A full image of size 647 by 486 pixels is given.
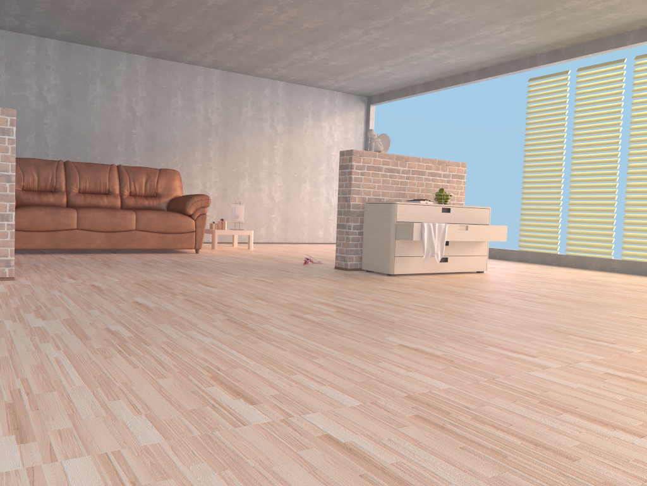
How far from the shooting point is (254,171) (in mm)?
8370

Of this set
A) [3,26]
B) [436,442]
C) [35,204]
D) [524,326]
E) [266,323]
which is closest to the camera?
[436,442]

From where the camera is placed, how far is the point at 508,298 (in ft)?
11.7

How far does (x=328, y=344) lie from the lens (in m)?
2.11

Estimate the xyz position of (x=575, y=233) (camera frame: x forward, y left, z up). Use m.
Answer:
(6.25, -2.82, 0.11)

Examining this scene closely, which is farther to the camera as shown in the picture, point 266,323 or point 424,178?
point 424,178

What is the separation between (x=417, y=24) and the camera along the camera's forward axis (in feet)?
18.9

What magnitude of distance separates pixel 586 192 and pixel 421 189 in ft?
6.98

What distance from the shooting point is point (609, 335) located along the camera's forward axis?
251cm

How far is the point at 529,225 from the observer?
22.2 ft

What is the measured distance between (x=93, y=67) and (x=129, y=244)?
2743 mm

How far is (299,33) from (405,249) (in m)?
3.00

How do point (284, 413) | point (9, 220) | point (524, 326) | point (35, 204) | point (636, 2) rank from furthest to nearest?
1. point (35, 204)
2. point (636, 2)
3. point (9, 220)
4. point (524, 326)
5. point (284, 413)

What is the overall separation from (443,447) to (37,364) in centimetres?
123

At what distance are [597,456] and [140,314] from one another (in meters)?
1.97

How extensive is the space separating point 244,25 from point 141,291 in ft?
12.5

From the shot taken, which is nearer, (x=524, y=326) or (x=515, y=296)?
(x=524, y=326)

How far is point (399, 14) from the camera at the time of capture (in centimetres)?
551

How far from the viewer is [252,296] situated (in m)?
3.23

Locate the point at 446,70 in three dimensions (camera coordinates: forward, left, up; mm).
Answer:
(7513, -1648, 2309)

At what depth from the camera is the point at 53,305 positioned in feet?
8.80

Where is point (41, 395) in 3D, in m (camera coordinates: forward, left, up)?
(1.43, 0.72, -0.39)

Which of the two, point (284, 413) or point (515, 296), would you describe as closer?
point (284, 413)
